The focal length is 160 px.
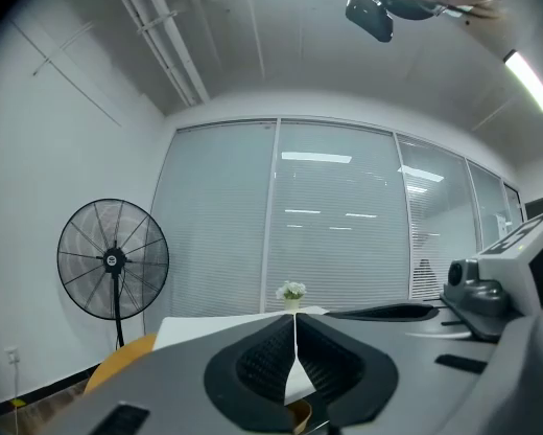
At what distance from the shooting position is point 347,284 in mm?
895

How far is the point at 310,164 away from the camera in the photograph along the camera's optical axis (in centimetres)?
114.8

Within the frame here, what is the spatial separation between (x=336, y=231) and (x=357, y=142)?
0.80 meters

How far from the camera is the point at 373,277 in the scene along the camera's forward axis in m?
0.88

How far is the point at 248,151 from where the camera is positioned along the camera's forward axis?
1.25m

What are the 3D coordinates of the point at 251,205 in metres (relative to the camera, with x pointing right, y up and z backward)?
(-0.146, 0.086, -1.126)

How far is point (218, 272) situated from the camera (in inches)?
40.82

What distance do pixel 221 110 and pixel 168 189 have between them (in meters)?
0.92

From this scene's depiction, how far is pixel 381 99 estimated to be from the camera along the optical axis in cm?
125.1

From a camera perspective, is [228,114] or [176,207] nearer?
[176,207]

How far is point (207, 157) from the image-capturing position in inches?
51.06

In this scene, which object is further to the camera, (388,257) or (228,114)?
(228,114)

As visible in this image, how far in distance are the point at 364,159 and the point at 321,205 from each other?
56.0cm

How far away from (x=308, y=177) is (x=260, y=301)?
0.93 metres

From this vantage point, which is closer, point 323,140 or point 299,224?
point 299,224

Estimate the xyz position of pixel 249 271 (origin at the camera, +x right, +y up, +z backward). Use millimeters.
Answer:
(-154, -357, -1012)

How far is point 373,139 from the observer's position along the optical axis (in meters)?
1.15

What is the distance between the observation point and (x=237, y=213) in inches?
44.29

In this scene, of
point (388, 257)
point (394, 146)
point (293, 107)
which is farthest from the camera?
point (293, 107)

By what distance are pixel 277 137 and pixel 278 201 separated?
22.41 inches

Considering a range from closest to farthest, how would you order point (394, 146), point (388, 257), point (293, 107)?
point (388, 257), point (394, 146), point (293, 107)

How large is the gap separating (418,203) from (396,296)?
0.76 metres

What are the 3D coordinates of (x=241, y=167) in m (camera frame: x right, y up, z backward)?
(-0.235, 0.390, -1.219)
